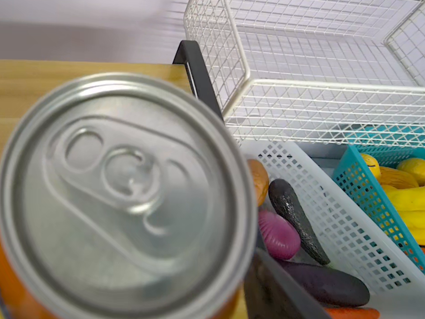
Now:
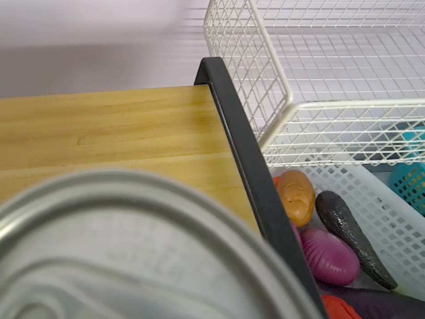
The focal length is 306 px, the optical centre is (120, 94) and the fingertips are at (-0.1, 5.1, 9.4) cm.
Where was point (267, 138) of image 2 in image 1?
[228, 109]
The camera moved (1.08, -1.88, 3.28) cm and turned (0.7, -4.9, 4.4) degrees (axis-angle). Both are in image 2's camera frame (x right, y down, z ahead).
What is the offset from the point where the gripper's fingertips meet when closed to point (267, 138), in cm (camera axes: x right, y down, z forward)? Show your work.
In image 1: (228, 109)
Lens distortion: small
Corrected for the turn = (228, 109) rotated by (-0.7, 4.9, -4.4) degrees = (259, 104)
Shift in y = 104 − 138 = -34 px
Pixels from centre = 104 − 94 = 10 px
Depth = (focal length × move down − pixels from centre × move ahead) ÷ shift = (306 × (-1.88) − 10 × 3.28) ÷ (-34) = (-575.28 − 32.8) ÷ (-34) = -608.08 ÷ (-34) = 17.9 cm
Right of the camera ≈ 8.6 cm
Down from the camera ≈ 2.4 cm
From the fingertips = (right, down, depth) − fingertips = (8.6, 2.4, 17.9) − (-0.1, 5.1, 9.4) = (8.7, -2.7, 8.5) cm
If I closed now, would that point be between the fingertips? no
